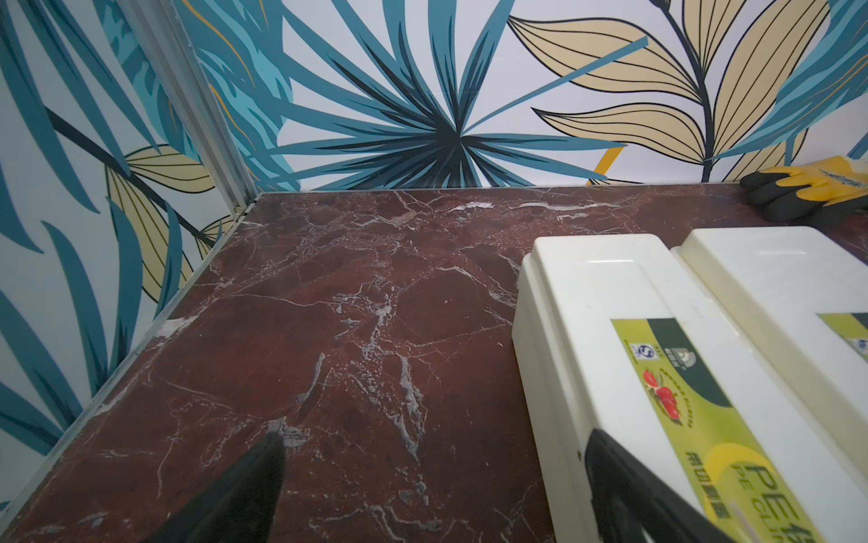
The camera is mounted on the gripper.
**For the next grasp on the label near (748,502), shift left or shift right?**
Right

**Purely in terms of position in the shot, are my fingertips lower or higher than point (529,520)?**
Higher

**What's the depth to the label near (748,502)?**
9.3 centimeters

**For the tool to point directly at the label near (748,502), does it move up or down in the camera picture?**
Down

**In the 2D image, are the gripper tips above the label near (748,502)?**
Yes

